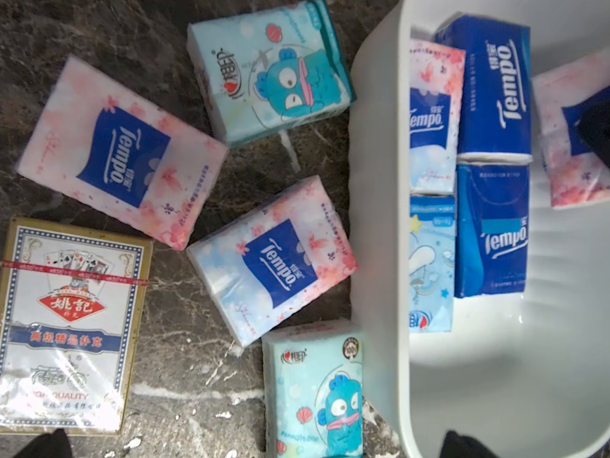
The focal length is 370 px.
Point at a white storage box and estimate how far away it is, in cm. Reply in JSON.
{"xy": [527, 381], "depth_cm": 24.1}
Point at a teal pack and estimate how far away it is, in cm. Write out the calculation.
Pixel: (274, 83)
Edge pixels: (201, 89), (339, 47)
Size in pixels = sqrt((339 - 201)^2 + (89 - 47)^2) = 144 px
Actual size ≈ 7.3 cm
Distance from the camera = focal length * actual size / size in pixels = 370 * 7.3 / 144 = 18.8 cm
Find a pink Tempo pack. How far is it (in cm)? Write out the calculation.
Pixel: (112, 150)
Edge pixels: (99, 210), (151, 102)
Size in pixels = sqrt((151 - 99)^2 + (210 - 102)^2) = 120 px
Actual size ≈ 4.8 cm
Distance from the camera = focal length * actual size / size in pixels = 370 * 4.8 / 120 = 14.8 cm
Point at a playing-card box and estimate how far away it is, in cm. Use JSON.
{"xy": [72, 281], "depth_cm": 16.2}
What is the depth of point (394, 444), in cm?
24.2
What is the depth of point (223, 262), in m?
0.171
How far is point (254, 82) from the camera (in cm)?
17.1
